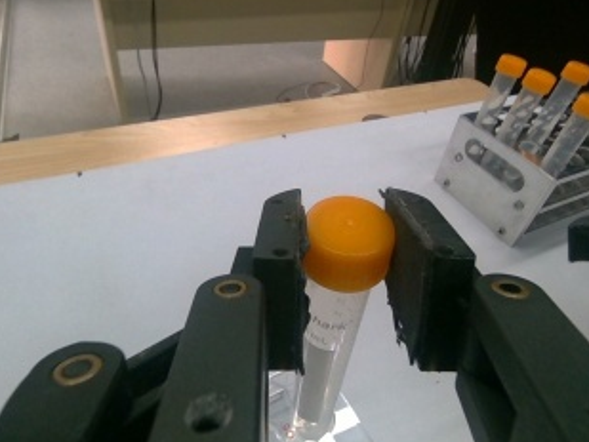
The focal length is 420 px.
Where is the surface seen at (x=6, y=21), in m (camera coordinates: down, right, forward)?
(-1.146, -1.655, 2.381)

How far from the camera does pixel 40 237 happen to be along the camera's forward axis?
0.30 m

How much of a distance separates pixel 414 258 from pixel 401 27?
6.142ft

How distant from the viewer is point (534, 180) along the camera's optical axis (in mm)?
315

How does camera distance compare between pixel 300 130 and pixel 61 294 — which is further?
pixel 300 130

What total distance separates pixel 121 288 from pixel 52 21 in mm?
2848

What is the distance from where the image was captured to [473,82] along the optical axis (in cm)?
66.0

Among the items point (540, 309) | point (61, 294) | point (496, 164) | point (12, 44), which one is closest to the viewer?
point (540, 309)

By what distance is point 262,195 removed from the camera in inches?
14.42

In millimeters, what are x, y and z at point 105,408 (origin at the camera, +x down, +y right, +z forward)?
(24, -24, 53)

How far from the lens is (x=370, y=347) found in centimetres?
26.6

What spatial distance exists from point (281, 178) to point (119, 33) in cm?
127.1

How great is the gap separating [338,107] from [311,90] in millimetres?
1662

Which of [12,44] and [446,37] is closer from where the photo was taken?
[446,37]

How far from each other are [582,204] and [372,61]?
5.351 feet

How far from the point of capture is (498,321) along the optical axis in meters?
0.06

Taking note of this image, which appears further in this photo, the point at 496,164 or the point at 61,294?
the point at 496,164

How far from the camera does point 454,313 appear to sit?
0.08 metres

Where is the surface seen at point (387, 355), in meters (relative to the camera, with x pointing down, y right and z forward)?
(0.085, 0.059, 0.262)

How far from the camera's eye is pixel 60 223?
31.6 centimetres

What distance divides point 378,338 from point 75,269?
0.692ft

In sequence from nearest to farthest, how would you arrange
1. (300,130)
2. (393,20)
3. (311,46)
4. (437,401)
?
1. (437,401)
2. (300,130)
3. (393,20)
4. (311,46)

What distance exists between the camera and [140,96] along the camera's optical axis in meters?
1.75
